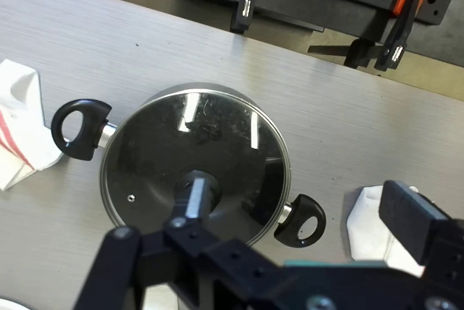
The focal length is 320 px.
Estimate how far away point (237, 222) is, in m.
0.421
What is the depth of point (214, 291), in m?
0.098
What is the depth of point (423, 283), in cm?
8.0
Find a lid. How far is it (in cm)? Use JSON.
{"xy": [198, 129], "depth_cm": 39.4}
